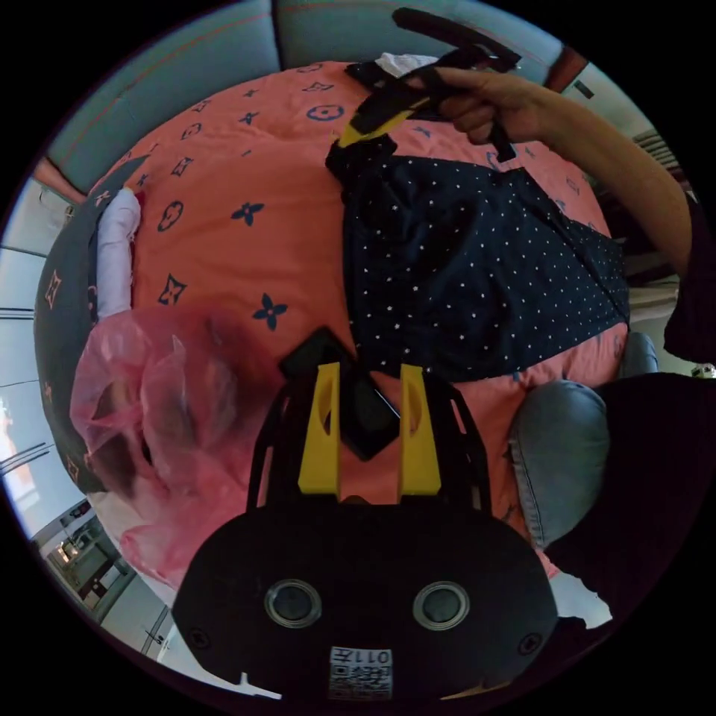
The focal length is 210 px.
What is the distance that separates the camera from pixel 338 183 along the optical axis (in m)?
0.254

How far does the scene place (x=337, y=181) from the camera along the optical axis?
0.254m

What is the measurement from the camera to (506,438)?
301 mm
